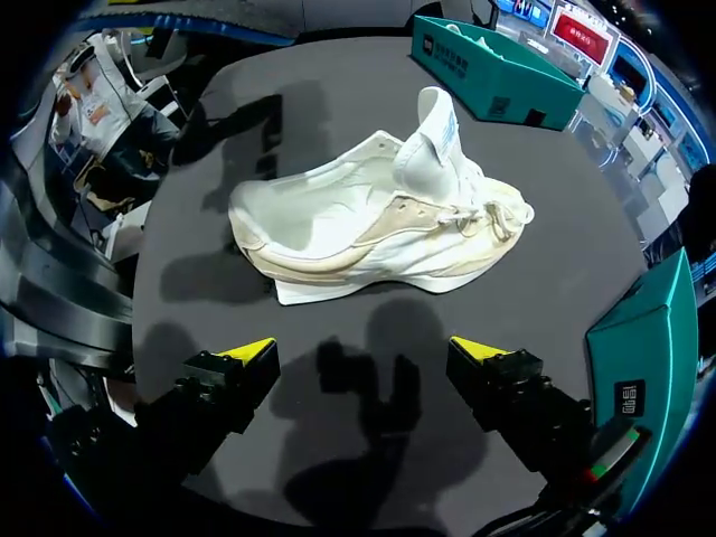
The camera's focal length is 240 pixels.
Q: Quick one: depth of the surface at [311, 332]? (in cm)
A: I'd estimate 21.6 cm.
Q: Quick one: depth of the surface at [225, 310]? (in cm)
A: I'd estimate 22.4 cm.
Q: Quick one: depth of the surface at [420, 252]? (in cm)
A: I'd estimate 17.5 cm.
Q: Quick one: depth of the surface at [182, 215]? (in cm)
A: I'd estimate 27.5 cm.
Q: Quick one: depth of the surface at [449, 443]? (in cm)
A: I'd estimate 16.8 cm.
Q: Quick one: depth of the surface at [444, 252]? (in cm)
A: I'd estimate 18.8 cm.
